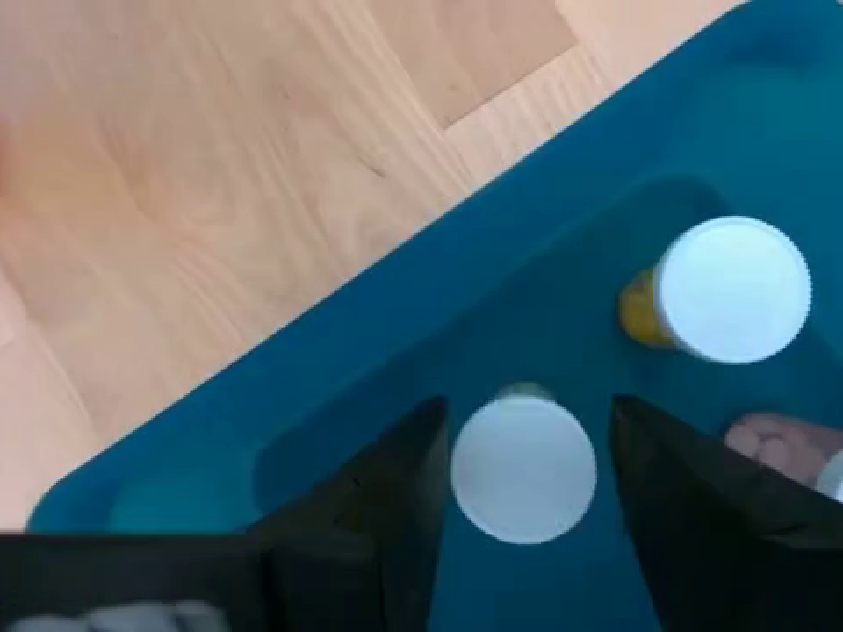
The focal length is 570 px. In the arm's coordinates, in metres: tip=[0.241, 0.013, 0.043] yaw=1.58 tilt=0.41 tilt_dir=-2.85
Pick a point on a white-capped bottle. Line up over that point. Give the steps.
White-capped bottle: at (522, 466)
Where the gripper would land: (528, 415)
Gap right in the image ≈ -0.001 m
Gap up in the image ≈ -0.008 m
Image right, in the arm's axes = (cos(yaw), sin(yaw)) = (cos(1.58), sin(1.58)) = (-0.009, 1.000)
Image up, in the arm's axes = (-sin(yaw), cos(yaw)) = (-1.000, -0.009)
Move = gap right × image right + gap up × image up = -0.001 × (-0.009, 1.000) + (-0.008) × (-1.000, -0.009) = (0.008, -0.001) m
New position = tip + move = (0.241, 0.013) + (0.008, -0.001) = (0.249, 0.012) m
Length of the move = √(0.008² + (-0.001)²) = 0.008 m
Lined up already (within 0.02 m)? 0.008 < 0.02, so yes
